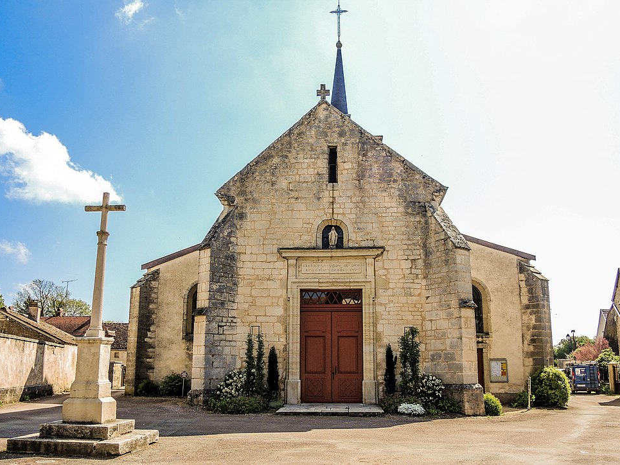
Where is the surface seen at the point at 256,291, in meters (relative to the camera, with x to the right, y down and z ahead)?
(-1.51, 1.66, 14.95)

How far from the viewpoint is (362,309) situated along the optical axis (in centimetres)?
1474

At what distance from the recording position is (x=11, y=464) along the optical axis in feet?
21.8

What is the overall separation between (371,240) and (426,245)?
61.5 inches

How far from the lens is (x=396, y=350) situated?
14389 millimetres

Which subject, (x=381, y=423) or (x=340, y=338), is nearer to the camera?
(x=381, y=423)

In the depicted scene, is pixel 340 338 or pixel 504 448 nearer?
pixel 504 448

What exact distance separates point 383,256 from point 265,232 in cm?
343

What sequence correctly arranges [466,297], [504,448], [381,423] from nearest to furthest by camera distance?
[504,448], [381,423], [466,297]

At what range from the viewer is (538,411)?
15316mm

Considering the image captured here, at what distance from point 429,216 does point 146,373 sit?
11176 mm

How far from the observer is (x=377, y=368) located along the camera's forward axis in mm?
14374

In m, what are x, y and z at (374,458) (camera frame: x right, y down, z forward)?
(0.91, 3.20, 7.57)

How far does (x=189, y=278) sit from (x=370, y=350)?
801cm

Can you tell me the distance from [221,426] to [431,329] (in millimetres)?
6304

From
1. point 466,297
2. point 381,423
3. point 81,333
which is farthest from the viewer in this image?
point 81,333

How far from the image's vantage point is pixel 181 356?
18.8 m

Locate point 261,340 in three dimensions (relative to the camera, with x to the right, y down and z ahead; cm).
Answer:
(-134, 296, 1463)

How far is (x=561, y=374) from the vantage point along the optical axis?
54.9ft

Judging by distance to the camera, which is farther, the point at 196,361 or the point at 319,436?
the point at 196,361

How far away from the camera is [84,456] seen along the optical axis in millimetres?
7279

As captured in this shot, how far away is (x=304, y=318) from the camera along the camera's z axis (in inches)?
586

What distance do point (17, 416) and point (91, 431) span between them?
5.90 m
